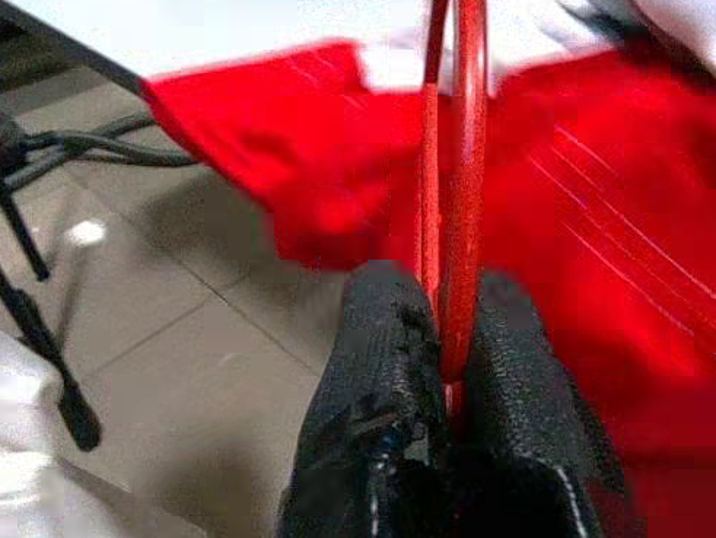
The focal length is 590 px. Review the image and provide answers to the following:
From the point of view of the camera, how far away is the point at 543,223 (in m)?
0.218

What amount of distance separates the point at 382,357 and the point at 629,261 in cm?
17.1

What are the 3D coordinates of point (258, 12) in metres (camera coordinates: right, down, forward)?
(-0.069, -0.178, 0.409)

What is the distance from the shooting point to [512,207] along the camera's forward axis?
22.4 cm

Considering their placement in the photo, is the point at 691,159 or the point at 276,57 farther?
the point at 276,57

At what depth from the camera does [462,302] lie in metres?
0.070

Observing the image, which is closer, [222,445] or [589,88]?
[589,88]

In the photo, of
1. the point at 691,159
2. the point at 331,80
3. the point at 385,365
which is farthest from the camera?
the point at 331,80

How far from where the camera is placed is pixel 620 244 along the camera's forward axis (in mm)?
207

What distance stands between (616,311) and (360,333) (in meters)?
0.167

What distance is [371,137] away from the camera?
259mm

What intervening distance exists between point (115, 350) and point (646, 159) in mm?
1011

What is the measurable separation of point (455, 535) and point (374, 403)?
1.7 cm

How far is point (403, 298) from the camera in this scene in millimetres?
73

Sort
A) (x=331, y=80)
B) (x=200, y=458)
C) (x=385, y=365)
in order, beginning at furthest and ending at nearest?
(x=200, y=458) > (x=331, y=80) > (x=385, y=365)

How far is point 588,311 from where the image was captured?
213 mm

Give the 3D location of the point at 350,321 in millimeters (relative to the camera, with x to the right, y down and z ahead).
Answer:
(-1, 7, 72)

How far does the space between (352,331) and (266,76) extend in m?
0.271

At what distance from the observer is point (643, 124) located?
0.202 meters

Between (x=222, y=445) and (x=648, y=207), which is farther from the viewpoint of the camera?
(x=222, y=445)

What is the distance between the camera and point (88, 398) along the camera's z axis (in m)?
0.981

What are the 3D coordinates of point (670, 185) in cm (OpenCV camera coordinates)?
(11.0, -2.9, 20.2)

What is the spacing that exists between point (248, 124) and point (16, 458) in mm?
212
